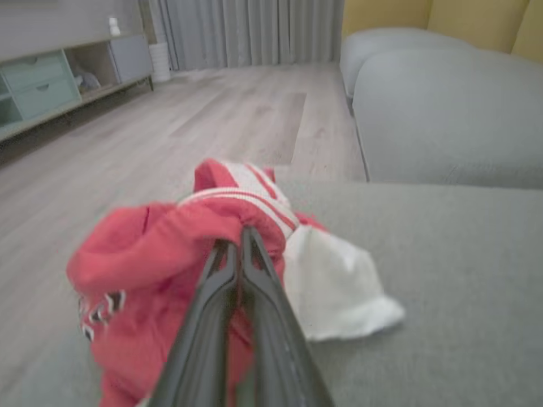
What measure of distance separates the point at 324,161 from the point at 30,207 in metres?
1.242

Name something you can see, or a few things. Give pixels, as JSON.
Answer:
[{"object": "garment", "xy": [160, 249]}]

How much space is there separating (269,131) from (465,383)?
1.475 metres

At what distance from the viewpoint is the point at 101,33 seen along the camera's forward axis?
2.304 metres

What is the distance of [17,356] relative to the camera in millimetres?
519

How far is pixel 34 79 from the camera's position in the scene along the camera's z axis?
1433 millimetres

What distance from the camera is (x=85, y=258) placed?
0.142m

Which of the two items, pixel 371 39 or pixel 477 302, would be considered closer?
pixel 477 302

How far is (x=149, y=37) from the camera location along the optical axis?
8.923ft

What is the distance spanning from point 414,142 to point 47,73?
198.0 cm

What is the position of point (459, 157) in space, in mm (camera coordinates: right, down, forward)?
(300, -73, 475)

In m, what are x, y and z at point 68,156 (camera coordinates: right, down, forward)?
(-1.114, -0.262, 1.402)

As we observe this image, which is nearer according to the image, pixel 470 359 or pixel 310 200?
pixel 470 359

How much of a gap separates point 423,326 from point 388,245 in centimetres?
7.5

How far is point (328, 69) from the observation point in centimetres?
287.6

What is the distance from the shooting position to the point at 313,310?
0.164 m

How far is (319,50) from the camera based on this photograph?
127.40 inches

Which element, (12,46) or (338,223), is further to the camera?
(12,46)
